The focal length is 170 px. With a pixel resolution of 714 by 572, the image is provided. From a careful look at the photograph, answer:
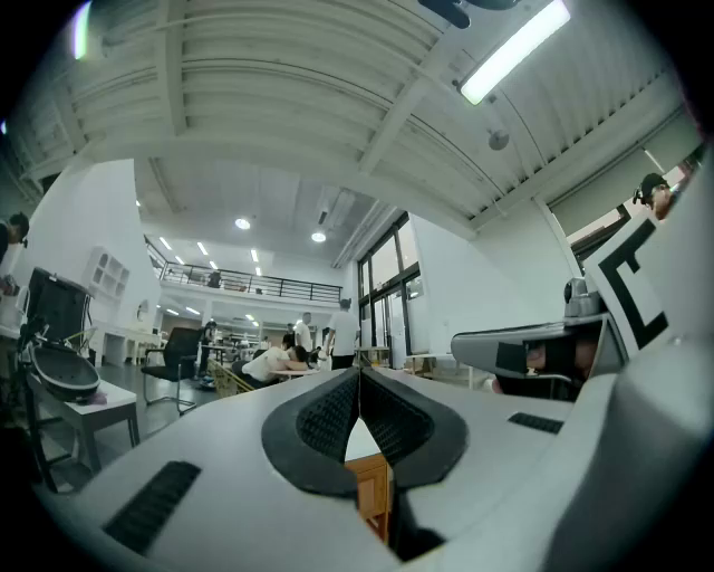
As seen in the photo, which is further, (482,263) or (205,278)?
(205,278)

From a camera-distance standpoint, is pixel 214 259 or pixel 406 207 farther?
pixel 214 259

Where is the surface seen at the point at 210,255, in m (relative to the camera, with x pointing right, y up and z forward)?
(-5.726, 1.173, 5.225)

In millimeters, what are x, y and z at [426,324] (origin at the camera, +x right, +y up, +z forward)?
(1435, -821, 3351)

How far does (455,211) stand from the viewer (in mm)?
2022

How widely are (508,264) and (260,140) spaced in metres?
3.005

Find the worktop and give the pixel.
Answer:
(369, 483)

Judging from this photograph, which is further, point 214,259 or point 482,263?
point 214,259

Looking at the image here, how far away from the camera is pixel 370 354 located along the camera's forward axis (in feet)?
8.952

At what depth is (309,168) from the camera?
1271 millimetres

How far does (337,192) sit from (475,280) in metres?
4.166

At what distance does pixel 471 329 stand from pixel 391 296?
8.551ft

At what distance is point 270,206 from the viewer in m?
4.903

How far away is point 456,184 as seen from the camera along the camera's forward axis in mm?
1655

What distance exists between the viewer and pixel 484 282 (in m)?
2.047

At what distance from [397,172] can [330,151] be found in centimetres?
71.8

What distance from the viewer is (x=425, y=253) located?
3.162 meters

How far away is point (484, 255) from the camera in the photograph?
207.2cm
